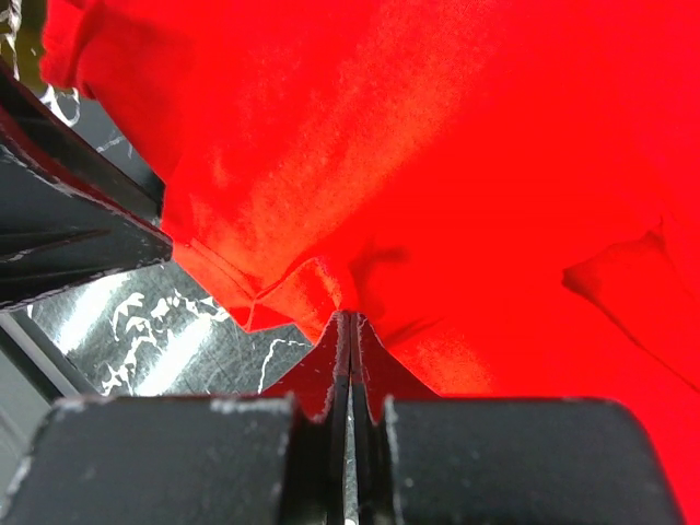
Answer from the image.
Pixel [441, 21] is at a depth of 15.9 centimeters.
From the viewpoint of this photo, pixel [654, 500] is 2.9 centimeters away.
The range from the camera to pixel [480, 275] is 18.7 centimeters.
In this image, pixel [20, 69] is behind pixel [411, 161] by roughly 6.5 centimeters.
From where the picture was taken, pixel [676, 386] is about 16.8 centimeters away.
